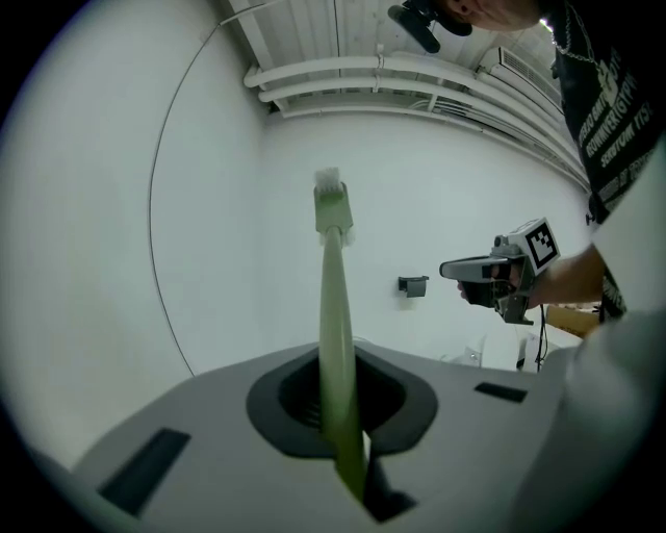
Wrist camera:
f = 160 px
Measured from the camera, point (369, 207) is 111.0 cm away.
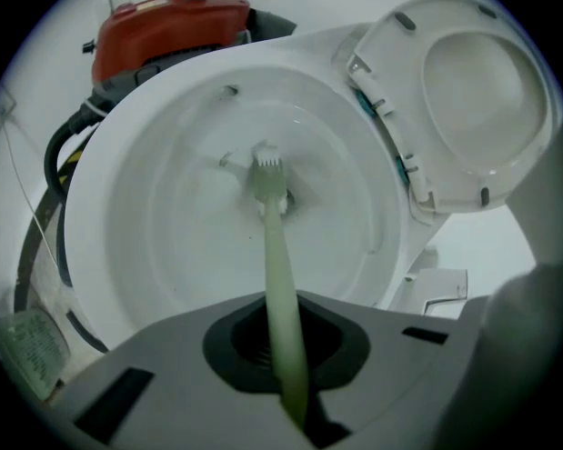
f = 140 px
Measured from the camera, point (209, 120) is 13.0 cm away.
